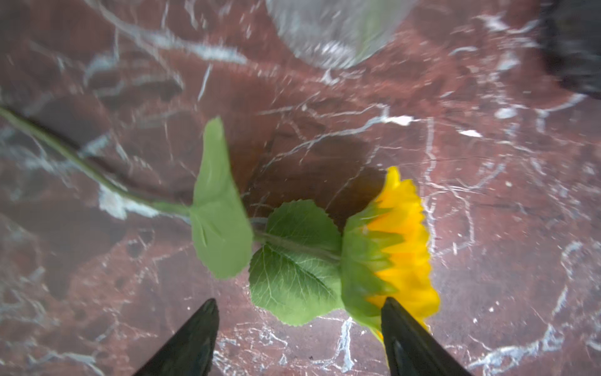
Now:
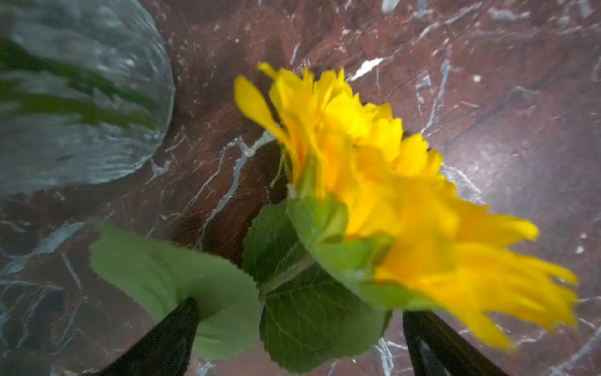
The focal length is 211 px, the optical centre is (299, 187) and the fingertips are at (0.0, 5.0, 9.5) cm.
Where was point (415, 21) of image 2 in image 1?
[504, 133]
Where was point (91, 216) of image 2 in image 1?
[256, 62]
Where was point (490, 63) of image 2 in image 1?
[517, 182]
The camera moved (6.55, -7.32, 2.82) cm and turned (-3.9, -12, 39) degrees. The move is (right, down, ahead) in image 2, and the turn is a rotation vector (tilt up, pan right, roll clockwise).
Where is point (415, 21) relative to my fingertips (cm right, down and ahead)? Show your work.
Same point in image 1: (504, 133)
Lens distortion: small
Without the rotation = (504, 133) rotated by (3.9, 12, -39) degrees = (503, -68)
Shift in y = -68 − 21 = -89 px
Pixels from centre = -68 − 187 = -255 px
Depth = (focal length × move down − pixels from centre × move ahead) ÷ shift = (211 × (-7.32) − (-255) × 2.82) ÷ (-89) = (-1544.52 − (-719.1)) ÷ (-89) = -825.42 ÷ (-89) = 9.3 cm
Right of the camera ≈ 5.1 cm
Down from the camera ≈ -6.9 cm
From the fingertips = (right, down, depth) − fingertips = (5.1, -6.9, 9.3) − (0.0, 5.0, 9.5) = (5.1, -11.9, -0.2) cm
Would the fingertips close on that exact spot? no
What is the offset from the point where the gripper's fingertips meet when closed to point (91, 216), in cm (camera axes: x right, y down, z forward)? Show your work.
Same point in image 1: (256, 62)
Lens distortion: small
Without the rotation = (256, 62) rotated by (3.9, 12, -39) degrees = (225, 91)
Shift in x = 225 − 91 = 134 px
Pixels from centre = 225 − 299 = -74 px
Depth = (focal length × move right − pixels from centre × move ahead) ÷ shift = (211 × 6.55 − (-74) × 2.82) ÷ 134 = (1382.05 − (-208.68)) ÷ 134 = 1590.73 ÷ 134 = 11.9 cm
Right of the camera ≈ -11.8 cm
Down from the camera ≈ 1.5 cm
From the fingertips = (right, down, depth) − fingertips = (-11.8, 1.5, 11.9) − (0.0, 5.0, 9.5) = (-11.8, -3.5, 2.4) cm
Would the fingertips close on that exact spot? no
